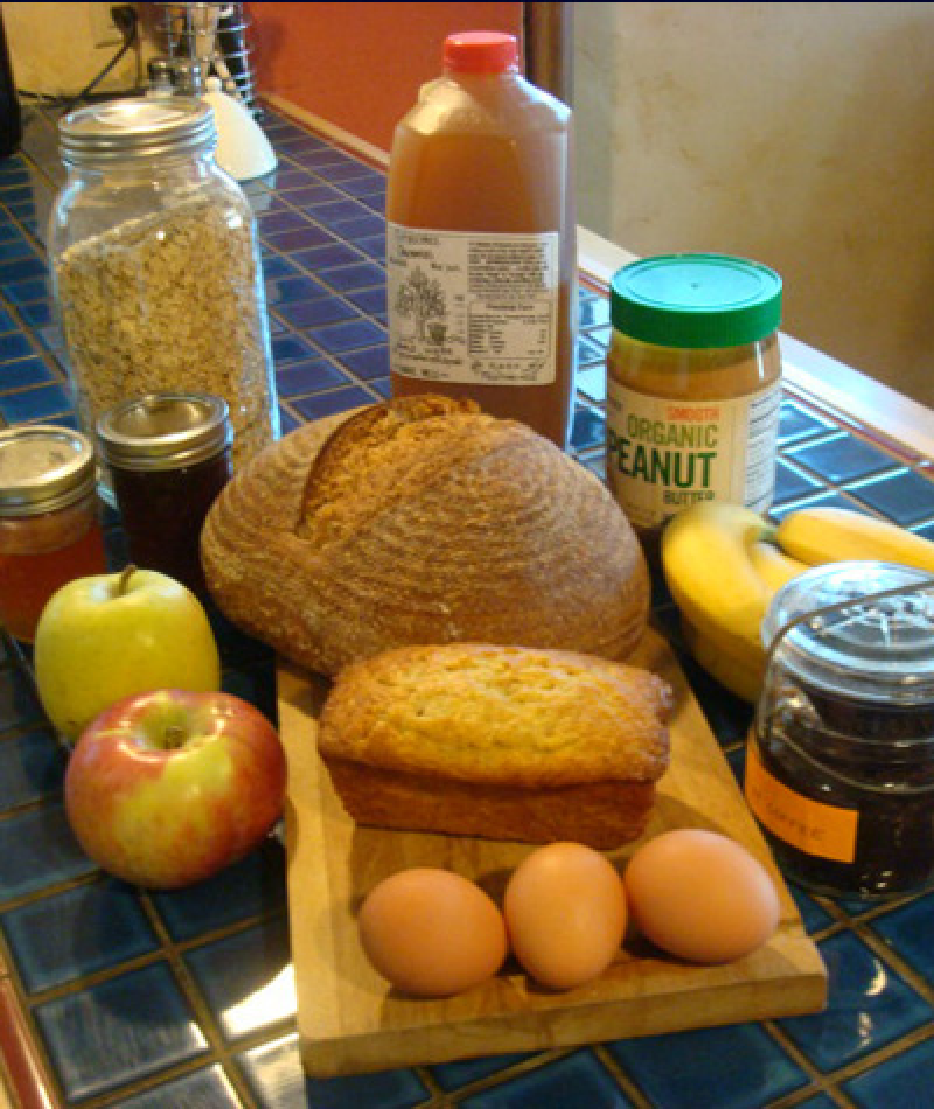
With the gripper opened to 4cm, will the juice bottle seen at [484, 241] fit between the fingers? No
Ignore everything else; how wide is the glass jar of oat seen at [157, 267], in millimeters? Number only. 104
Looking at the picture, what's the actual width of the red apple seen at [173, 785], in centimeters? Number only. 8.0
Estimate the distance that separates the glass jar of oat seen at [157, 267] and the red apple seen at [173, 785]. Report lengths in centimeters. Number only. 31.1
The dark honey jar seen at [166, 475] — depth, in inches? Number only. 38.1
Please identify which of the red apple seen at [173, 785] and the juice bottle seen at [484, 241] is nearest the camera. red apple
